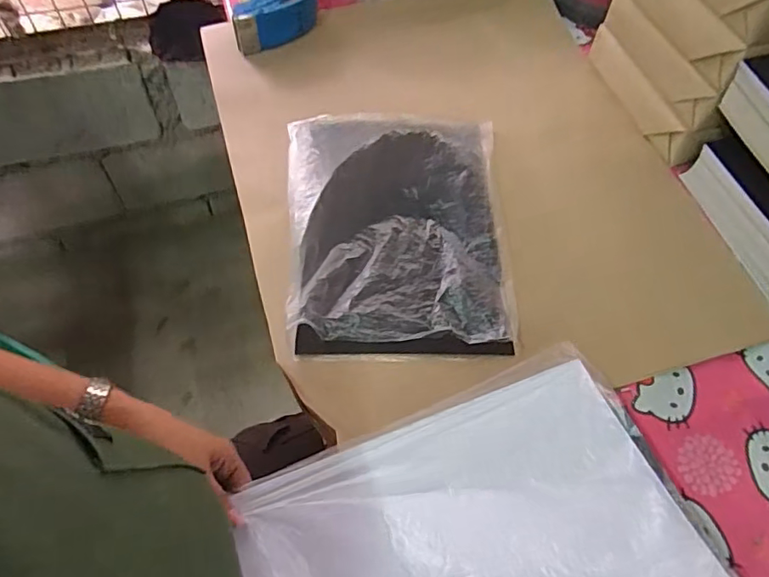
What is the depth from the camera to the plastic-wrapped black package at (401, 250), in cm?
68.2
